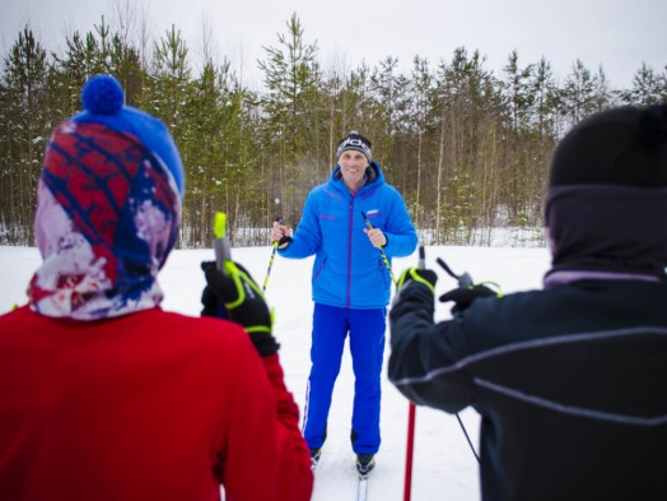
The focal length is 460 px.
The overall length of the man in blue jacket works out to 1654 millimeters.
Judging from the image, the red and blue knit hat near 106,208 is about 356 millimeters long.
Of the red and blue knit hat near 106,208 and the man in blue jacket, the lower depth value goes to the red and blue knit hat.
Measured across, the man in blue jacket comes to 567 millimeters.
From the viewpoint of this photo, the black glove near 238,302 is 849 millimeters away.
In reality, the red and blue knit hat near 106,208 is 213 millimeters wide.
